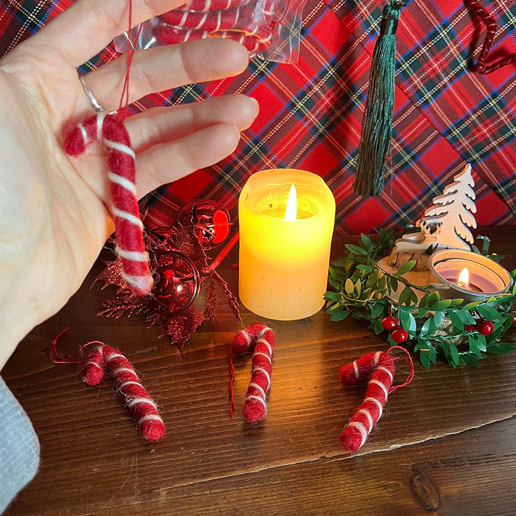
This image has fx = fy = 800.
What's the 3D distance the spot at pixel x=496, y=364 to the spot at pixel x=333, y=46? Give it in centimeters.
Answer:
Around 17.9 cm, point to point.
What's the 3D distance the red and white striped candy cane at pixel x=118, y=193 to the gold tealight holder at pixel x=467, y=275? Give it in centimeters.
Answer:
Around 17.0 cm, point to point.
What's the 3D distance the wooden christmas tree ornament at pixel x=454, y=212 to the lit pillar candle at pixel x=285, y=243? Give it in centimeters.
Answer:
Around 9.2 cm, point to point.
